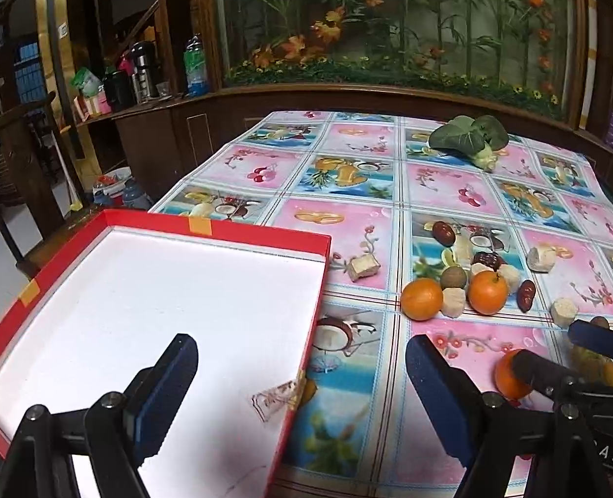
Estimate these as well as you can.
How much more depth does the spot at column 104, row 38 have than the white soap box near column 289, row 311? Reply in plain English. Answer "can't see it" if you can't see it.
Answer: can't see it
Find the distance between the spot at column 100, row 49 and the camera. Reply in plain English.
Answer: Seen from the camera, the spot at column 100, row 49 lies at a depth of 49.0 inches.
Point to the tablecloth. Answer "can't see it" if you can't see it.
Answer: column 353, row 227
